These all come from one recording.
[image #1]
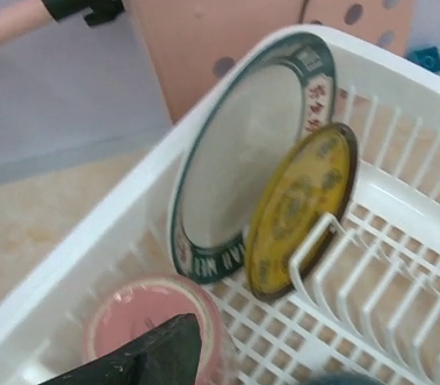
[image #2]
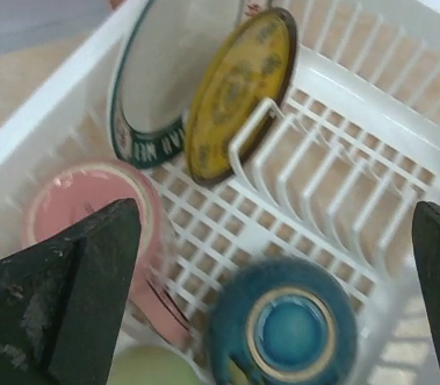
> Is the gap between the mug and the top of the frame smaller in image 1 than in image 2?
no
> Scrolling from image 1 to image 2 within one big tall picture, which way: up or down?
down
